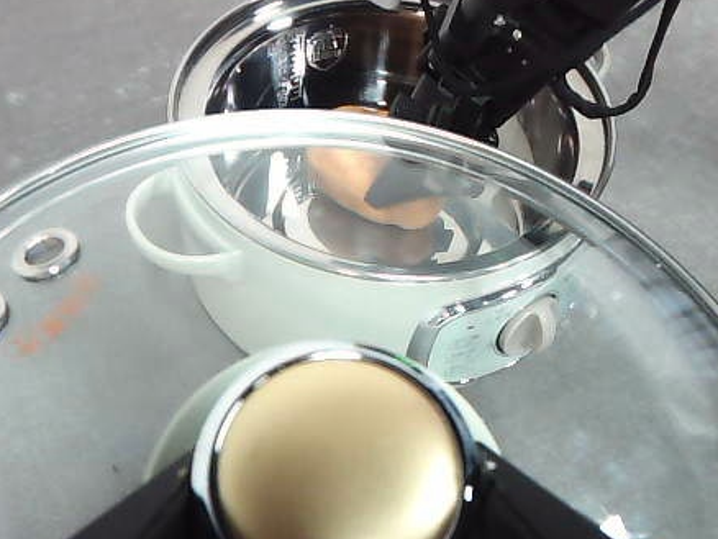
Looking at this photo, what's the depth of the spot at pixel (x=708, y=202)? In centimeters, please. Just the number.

56.7

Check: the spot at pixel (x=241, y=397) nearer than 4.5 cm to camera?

nope

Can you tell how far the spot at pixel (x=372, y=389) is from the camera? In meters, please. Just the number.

0.113

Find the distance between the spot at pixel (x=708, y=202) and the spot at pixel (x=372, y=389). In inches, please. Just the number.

20.7

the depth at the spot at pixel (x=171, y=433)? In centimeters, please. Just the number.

13.6

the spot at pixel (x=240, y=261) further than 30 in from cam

nope

